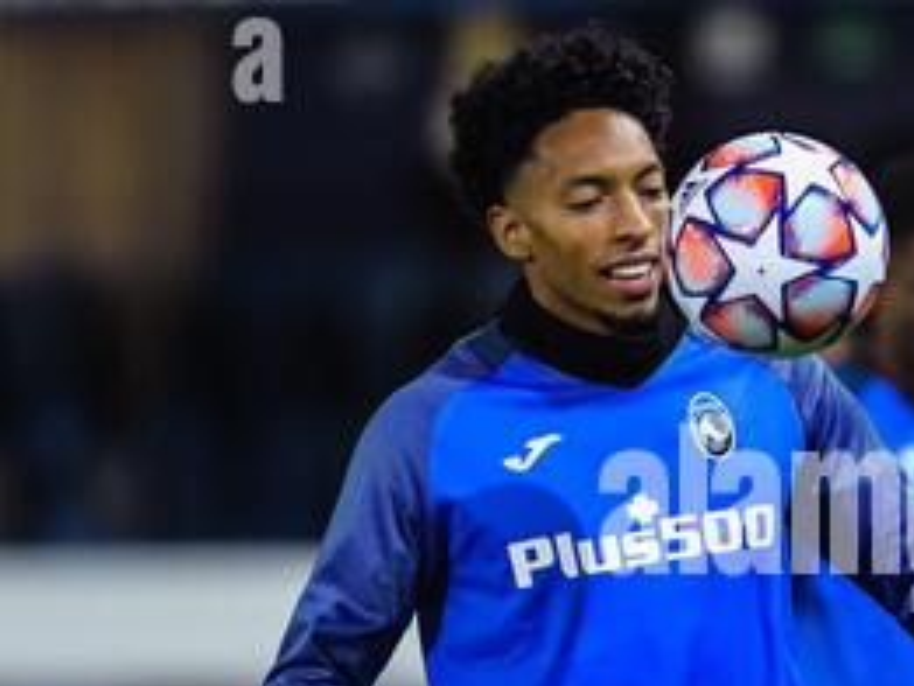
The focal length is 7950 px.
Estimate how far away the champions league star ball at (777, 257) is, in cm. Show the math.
Opposite edges: (777, 131), (777, 356)
True span ≈ 30.6 cm
Span in the image = 356 - 131 = 225 px
Distance = focal length · true span / span in the image = 7950 · 30.6 / 225 = 1081.2 cm
